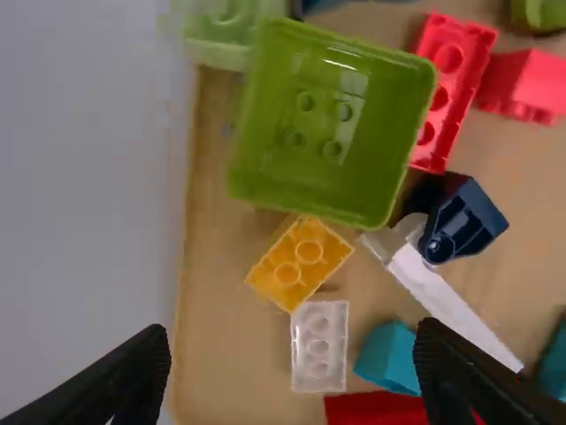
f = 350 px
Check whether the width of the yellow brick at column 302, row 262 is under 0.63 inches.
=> nope
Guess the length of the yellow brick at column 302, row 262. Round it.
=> 2 inches
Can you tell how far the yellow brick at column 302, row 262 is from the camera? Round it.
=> 7 inches
